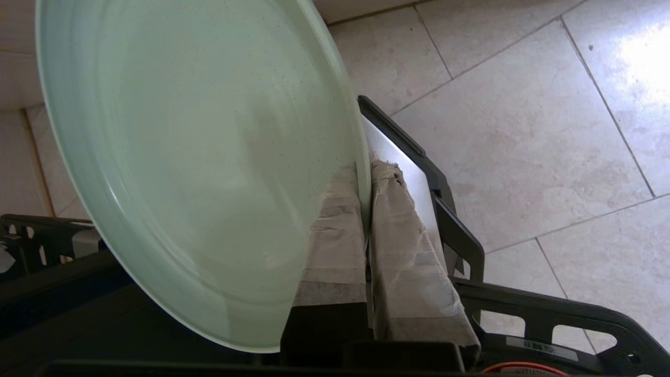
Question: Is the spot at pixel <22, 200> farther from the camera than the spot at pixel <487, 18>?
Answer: yes

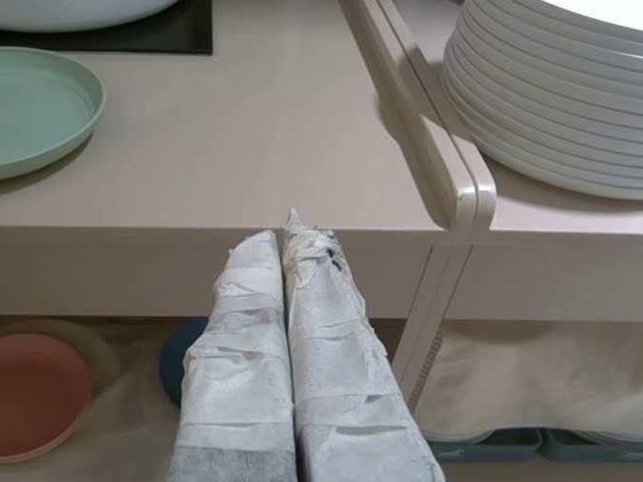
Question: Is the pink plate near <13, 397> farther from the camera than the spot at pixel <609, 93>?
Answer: yes

